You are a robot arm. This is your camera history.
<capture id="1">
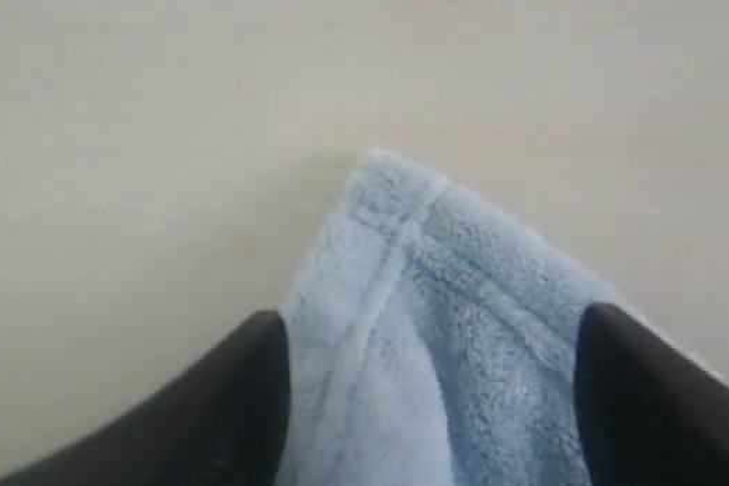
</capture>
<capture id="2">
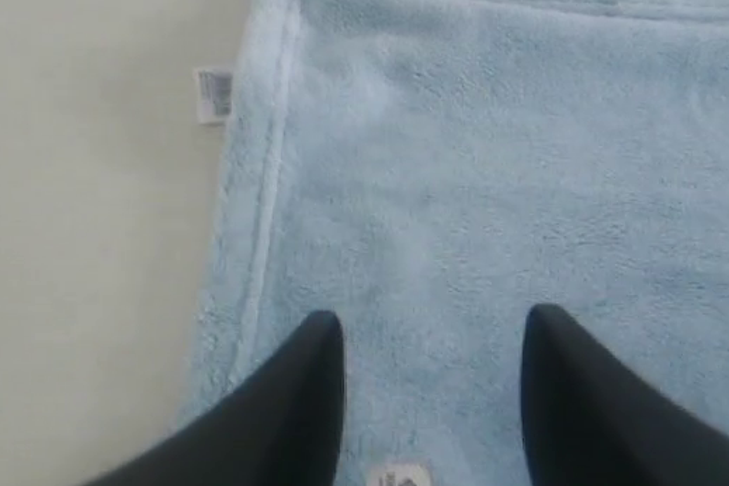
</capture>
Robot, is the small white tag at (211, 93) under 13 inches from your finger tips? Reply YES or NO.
YES
